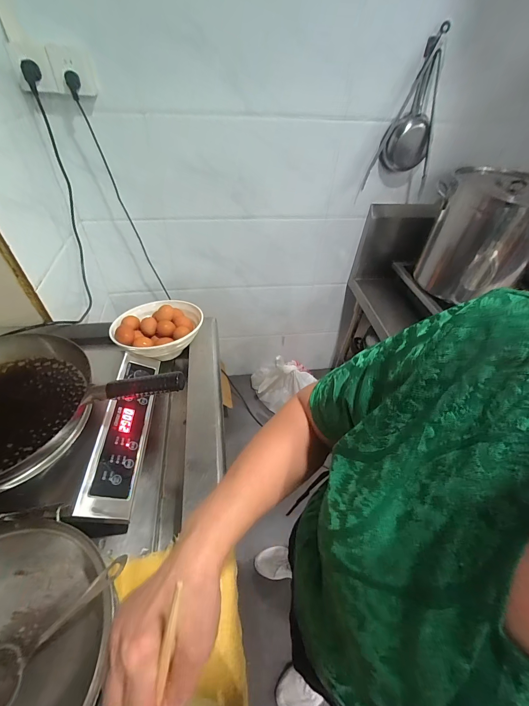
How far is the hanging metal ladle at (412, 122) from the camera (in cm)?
90.5
